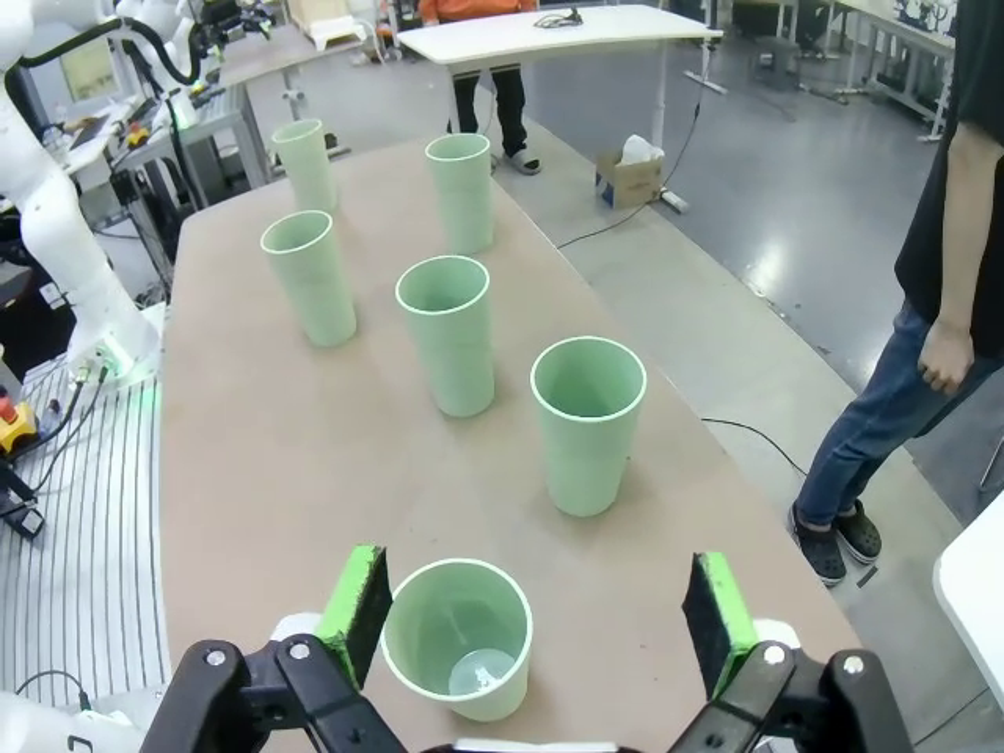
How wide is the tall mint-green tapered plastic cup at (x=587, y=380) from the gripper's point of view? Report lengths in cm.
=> 7.3 cm
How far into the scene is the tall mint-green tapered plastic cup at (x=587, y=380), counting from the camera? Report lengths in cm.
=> 49.1 cm
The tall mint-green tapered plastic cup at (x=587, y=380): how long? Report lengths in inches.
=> 6.2 in
